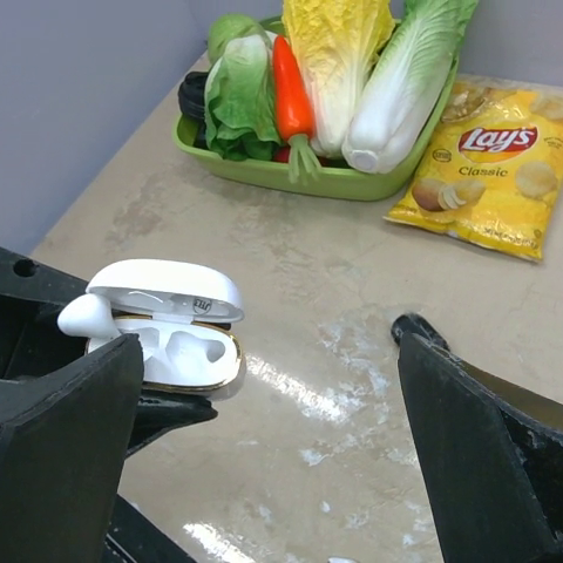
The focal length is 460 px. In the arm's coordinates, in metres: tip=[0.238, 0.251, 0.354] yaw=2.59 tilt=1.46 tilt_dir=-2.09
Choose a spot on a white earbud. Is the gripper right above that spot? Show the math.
White earbud: at (86, 317)
Spot straight below the gripper: (378, 500)
Error right in the image ≈ -0.054 m
Error up in the image ≈ 0.006 m
Image right, in the arm's axes = (cos(yaw), sin(yaw)) = (cos(2.59), sin(2.59)) = (-0.852, 0.524)
Image up, in the arm's axes = (-sin(yaw), cos(yaw)) = (-0.524, -0.852)
Move = error right × image right + error up × image up = -0.054 × (-0.852, 0.524) + 0.006 × (-0.524, -0.852) = (0.043, -0.033) m
Goal = tip + move = (0.238, 0.251) + (0.043, -0.033) = (0.281, 0.218) m
Distance to move = √(0.043² + (-0.033)²) = 0.054 m
Lined up (within 0.02 m)? 0.054 ≥ 0.02, so no
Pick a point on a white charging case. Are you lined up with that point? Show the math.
White charging case: at (164, 302)
Spot straight below the gripper: (378, 500)
Error right in the image ≈ -0.031 m
Error up in the image ≈ 0.013 m
Image right, in the arm's axes = (cos(yaw), sin(yaw)) = (cos(2.59), sin(2.59)) = (-0.852, 0.524)
Image up, in the arm's axes = (-sin(yaw), cos(yaw)) = (-0.524, -0.852)
Move = error right × image right + error up × image up = -0.031 × (-0.852, 0.524) + 0.013 × (-0.524, -0.852) = (0.020, -0.027) m
Goal = tip + move = (0.238, 0.251) + (0.020, -0.027) = (0.258, 0.224) m
Distance to move = √(0.020² + (-0.027)²) = 0.034 m
Lined up (within 0.02 m)? 0.034 ≥ 0.02, so no
